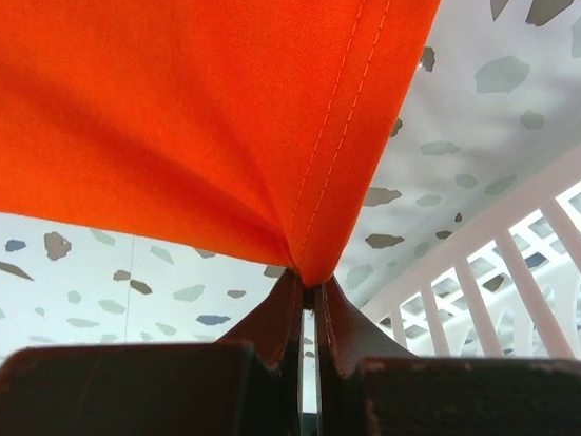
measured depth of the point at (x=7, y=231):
0.197 metres
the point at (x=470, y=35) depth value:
0.138 metres
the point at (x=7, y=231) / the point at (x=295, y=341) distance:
0.176 metres
